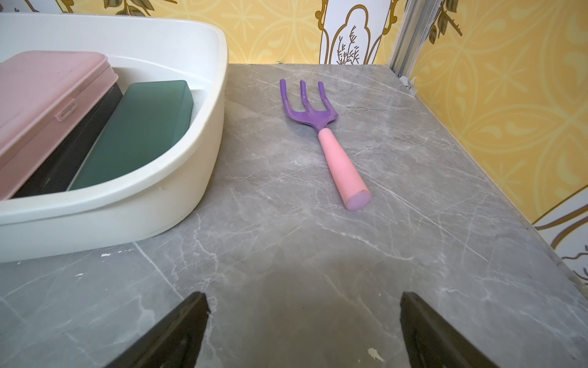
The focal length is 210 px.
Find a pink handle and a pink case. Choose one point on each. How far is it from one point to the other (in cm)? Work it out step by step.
Pink handle: pixel (354, 192), depth ≈ 19.1 cm
Pink case: pixel (54, 85), depth ≈ 19.7 cm
Offset across the image ≈ 30.0 cm
Depth offset = 19.7 − 19.1 = 0.6 cm
Total distance = √(offset across the image² + depth offset²) = √(30.0² + 0.6²) = 30.0 cm
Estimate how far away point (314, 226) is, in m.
0.192
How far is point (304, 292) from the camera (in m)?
0.159
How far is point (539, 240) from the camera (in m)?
0.200
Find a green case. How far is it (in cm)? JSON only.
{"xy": [148, 124], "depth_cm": 21.7}
